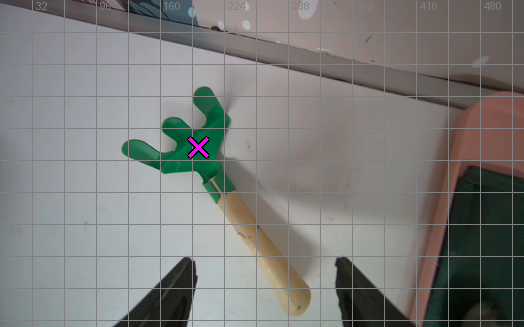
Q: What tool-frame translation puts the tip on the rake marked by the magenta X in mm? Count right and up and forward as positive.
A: -52, 32, 74
